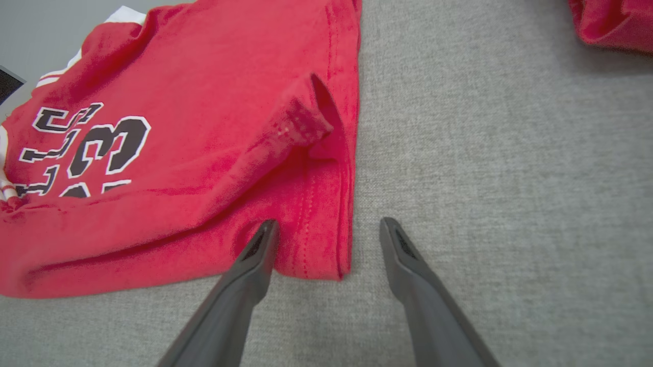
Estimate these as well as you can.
> how far between the hem seen at (325, 248) and the spot at (454, 191)
5.3cm
> how far between the spot at (166, 60) and the spot at (154, 163)
9.7cm
> how far between the spot at (381, 207) and the spot at (399, 39)
9.1cm
> how far between the spot at (286, 15) and the spot at (208, 337)
18.6cm
> Depth-wise, the spot at (166, 60) or the hem seen at (325, 248): which comes first?
the hem seen at (325, 248)
